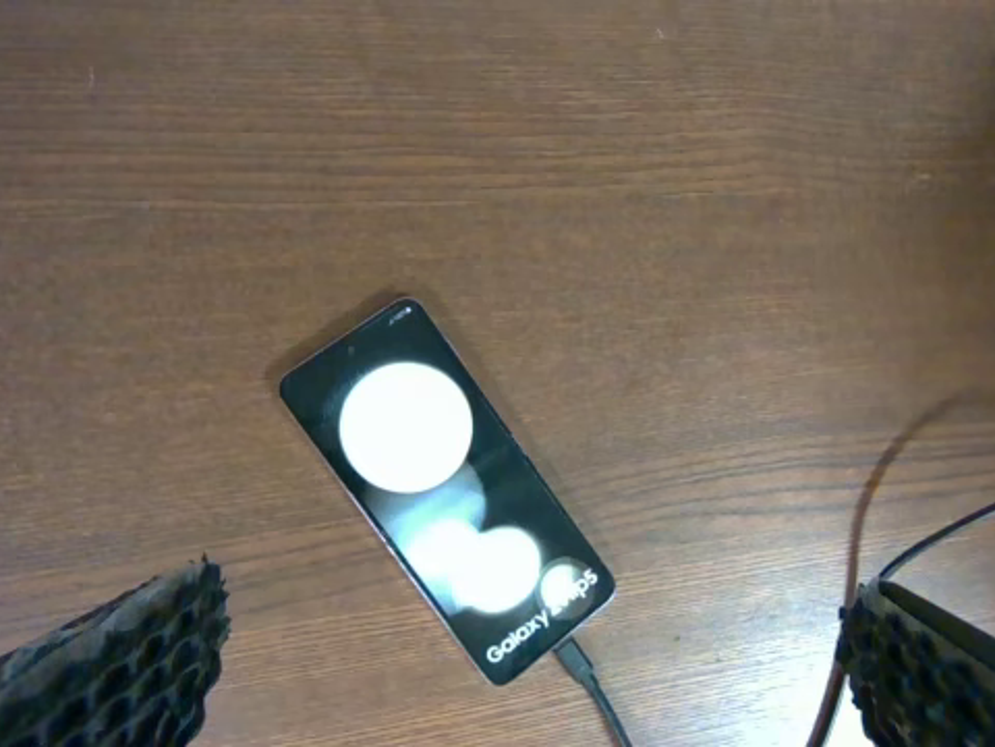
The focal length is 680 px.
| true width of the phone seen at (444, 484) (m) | 0.07 |
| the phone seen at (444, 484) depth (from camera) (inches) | 11 |
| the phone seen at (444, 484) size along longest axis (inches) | 6 |
